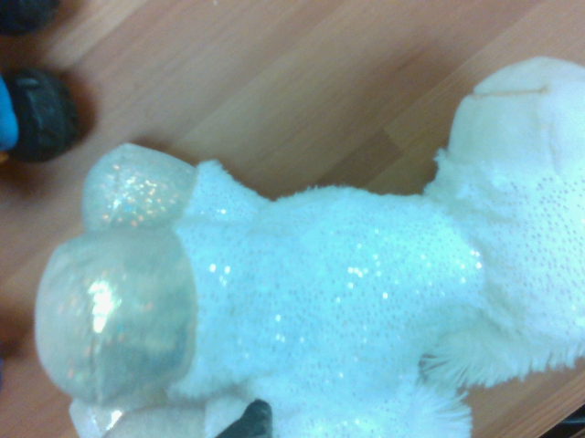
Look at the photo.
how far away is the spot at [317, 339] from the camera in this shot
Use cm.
19.7 cm.
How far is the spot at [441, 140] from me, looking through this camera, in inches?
10.3 in.
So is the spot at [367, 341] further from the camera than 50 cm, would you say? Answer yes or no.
No.
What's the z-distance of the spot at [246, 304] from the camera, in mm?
196 mm.
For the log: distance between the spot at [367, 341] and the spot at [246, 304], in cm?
4.5 cm.
